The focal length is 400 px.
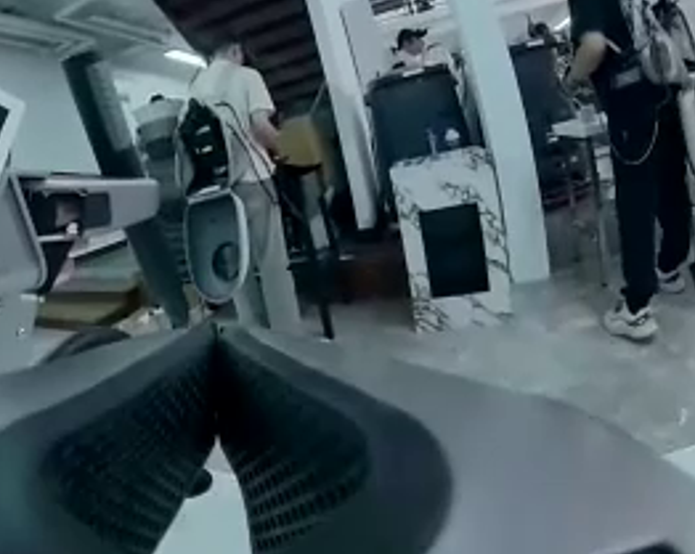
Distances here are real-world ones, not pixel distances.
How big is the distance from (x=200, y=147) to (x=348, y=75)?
177.5cm

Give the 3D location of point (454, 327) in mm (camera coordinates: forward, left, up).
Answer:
(2331, -570, -278)

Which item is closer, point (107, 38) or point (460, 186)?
point (460, 186)

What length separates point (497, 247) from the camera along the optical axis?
7.026 feet

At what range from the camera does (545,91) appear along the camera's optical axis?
8.489ft

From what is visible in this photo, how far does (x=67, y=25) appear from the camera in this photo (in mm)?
2693

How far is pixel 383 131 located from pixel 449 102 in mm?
491

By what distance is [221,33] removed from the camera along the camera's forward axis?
132.25 inches

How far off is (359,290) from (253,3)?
2778 mm

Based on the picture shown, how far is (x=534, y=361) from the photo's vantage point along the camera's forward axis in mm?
1911

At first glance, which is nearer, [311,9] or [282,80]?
[311,9]

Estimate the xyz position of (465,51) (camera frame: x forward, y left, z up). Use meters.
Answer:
(2.232, -0.790, 1.277)

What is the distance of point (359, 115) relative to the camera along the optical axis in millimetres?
3006

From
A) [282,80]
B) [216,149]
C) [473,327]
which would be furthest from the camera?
[282,80]

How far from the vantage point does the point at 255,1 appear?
310.7cm

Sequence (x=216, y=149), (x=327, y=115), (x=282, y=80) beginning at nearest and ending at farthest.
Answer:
1. (x=216, y=149)
2. (x=327, y=115)
3. (x=282, y=80)

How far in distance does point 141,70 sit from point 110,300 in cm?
312.7

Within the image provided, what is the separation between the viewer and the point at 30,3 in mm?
2387

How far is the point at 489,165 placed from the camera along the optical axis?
6.579ft

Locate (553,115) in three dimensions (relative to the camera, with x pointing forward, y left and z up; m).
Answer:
(2.637, -1.465, 0.979)

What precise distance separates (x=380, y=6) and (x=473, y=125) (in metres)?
5.917

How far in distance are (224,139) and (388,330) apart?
1426 millimetres

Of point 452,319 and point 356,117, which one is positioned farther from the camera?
point 356,117
